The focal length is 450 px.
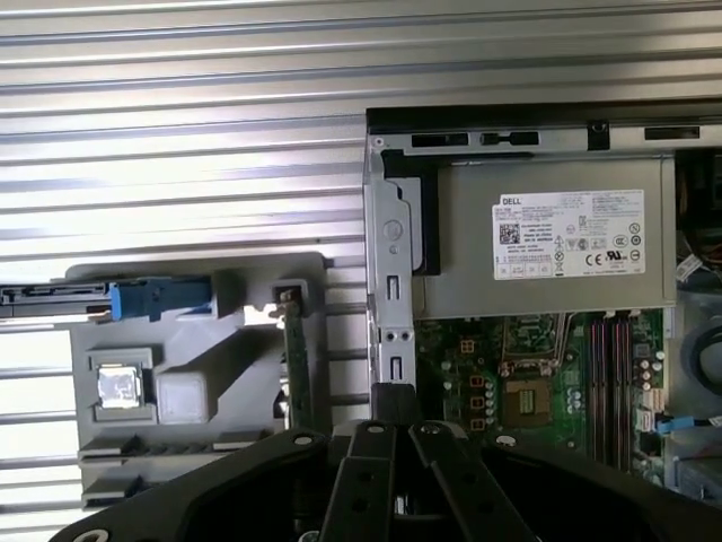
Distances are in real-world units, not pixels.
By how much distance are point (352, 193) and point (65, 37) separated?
27.2cm

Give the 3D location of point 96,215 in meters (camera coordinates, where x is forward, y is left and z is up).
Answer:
(0.375, 0.225, 0.052)

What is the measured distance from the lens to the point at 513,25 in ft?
1.207

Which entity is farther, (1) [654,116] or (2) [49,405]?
(2) [49,405]

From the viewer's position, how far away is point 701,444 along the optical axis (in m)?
0.389

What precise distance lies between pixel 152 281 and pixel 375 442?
0.624ft

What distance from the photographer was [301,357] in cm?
33.6

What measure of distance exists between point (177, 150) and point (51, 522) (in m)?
0.342

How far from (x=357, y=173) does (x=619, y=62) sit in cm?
23.9

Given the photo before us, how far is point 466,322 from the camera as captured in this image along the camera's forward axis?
0.364 metres

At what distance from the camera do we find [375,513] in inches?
3.04

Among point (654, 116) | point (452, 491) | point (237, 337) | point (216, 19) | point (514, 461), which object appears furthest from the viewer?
point (216, 19)

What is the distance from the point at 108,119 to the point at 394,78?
9.54 inches

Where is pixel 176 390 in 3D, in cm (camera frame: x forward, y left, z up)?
(23.7, 9.9, -6.1)

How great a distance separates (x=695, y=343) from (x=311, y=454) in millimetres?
409

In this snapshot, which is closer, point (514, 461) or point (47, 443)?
point (514, 461)

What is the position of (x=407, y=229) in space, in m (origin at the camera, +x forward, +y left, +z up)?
(0.207, -0.021, 0.022)

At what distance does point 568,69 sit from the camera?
14.56 inches

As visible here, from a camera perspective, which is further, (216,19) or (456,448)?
(216,19)

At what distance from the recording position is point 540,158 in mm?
219

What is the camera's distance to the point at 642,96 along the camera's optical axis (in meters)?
0.370

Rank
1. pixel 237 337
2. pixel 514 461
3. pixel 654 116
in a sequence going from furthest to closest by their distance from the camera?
1. pixel 237 337
2. pixel 654 116
3. pixel 514 461

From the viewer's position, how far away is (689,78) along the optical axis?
36.9cm
